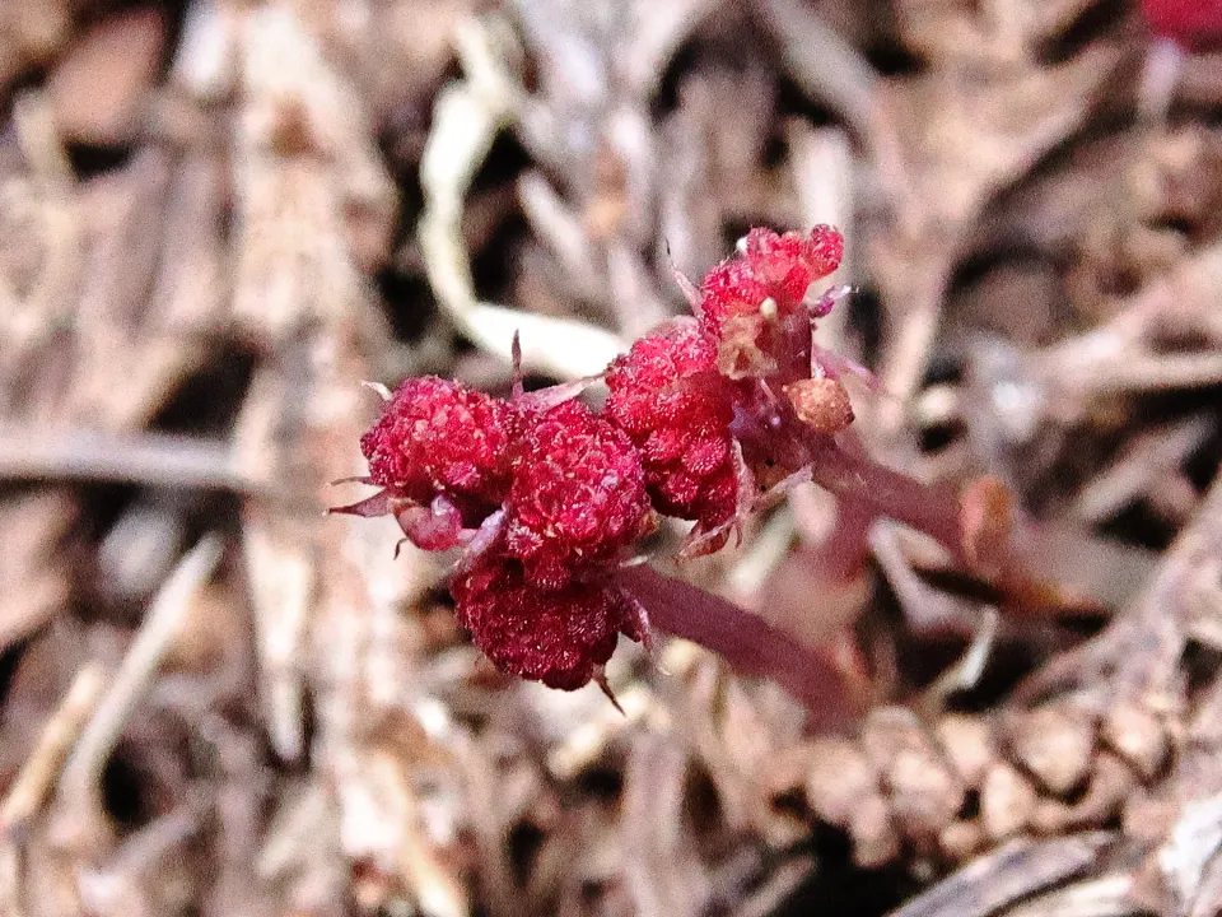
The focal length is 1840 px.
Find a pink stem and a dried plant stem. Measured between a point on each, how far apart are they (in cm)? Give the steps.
Pink stem: pixel (741, 642), depth ≈ 5.6 cm
Dried plant stem: pixel (127, 696), depth ≈ 6.8 cm
Gap in the image plane ≈ 2.2 cm
Depth gap = 6.8 − 5.6 = 1.2 cm
Straight-line distance = √(gap in the image plane² + depth gap²) = √(2.2² + 1.2²) = 2.5 cm
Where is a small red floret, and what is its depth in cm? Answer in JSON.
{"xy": [677, 423], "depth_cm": 4.8}
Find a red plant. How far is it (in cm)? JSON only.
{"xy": [633, 471], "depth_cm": 4.8}
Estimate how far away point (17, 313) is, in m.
0.075
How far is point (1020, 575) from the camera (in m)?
0.063
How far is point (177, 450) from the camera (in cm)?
7.2
